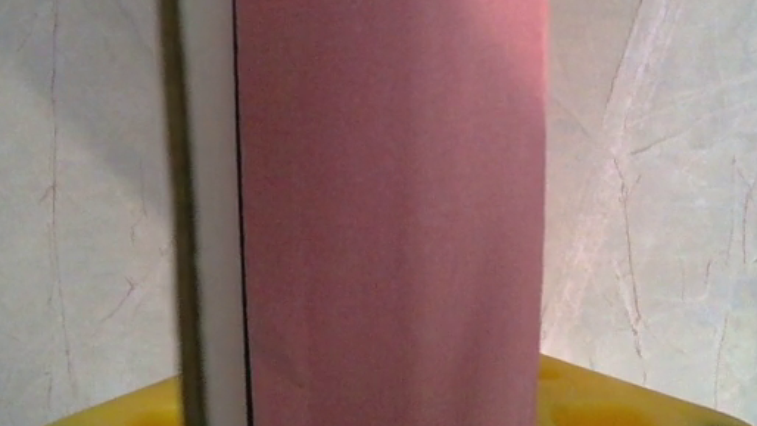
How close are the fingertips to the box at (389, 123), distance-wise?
I'd put it at 5.6 cm.
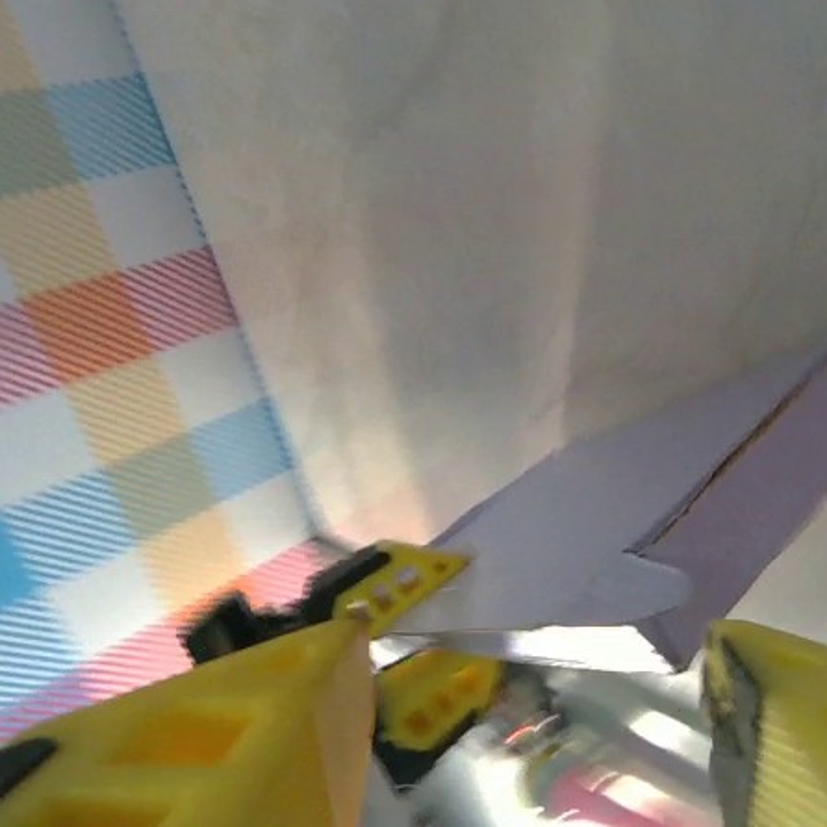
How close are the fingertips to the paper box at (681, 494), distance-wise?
I'd put it at 12.6 cm.
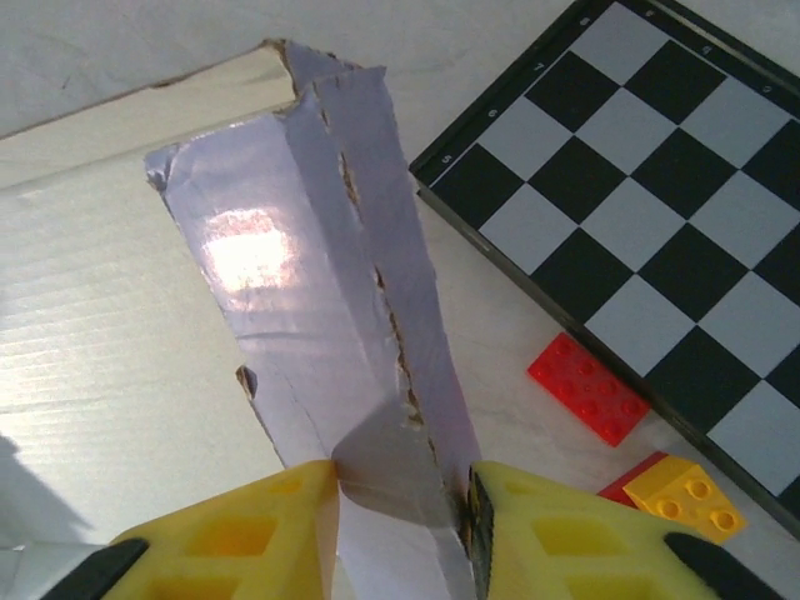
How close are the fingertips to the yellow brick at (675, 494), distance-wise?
I'd put it at 19.5 cm.
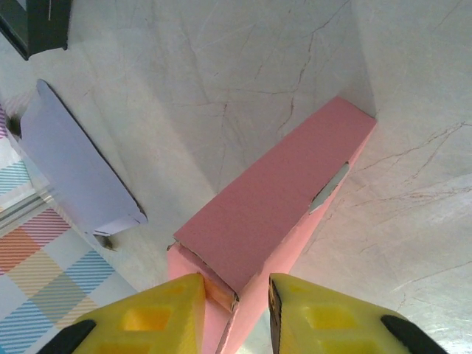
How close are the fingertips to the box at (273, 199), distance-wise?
I'd put it at 3.6 cm.
